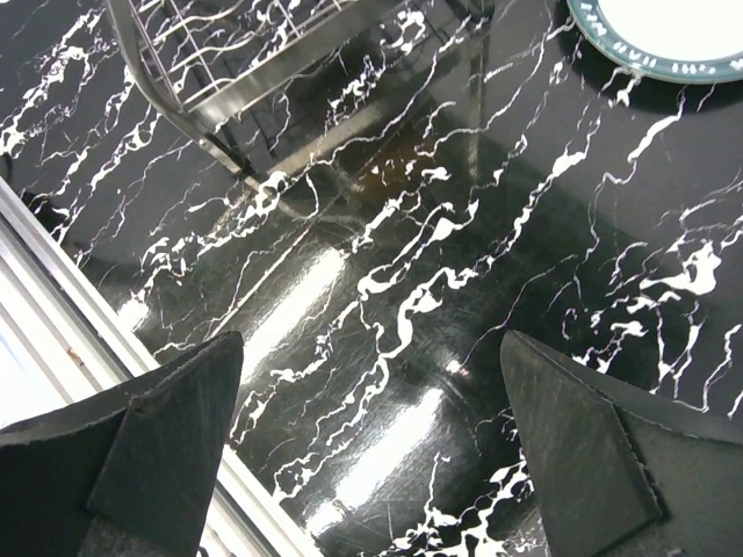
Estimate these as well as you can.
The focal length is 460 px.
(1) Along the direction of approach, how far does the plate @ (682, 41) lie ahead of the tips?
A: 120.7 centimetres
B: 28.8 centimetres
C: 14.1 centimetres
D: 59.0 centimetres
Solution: B
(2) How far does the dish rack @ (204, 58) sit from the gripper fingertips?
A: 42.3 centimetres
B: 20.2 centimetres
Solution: A
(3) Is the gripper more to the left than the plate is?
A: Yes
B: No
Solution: A
